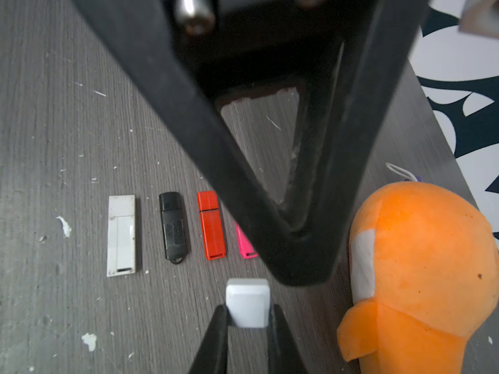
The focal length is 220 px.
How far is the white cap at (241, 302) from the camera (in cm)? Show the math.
Real size ~ 1.8 cm
Edges: (225, 302), (270, 303)
Size in the image = sqrt((270 - 225)**2 + (303 - 302)**2) = 45 px
Distance from the camera = focal length * real size / size in the image = 220 * 1.8 / 45 = 8.8 cm
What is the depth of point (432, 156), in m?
0.357
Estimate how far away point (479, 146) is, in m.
0.363
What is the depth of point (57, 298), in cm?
14.8
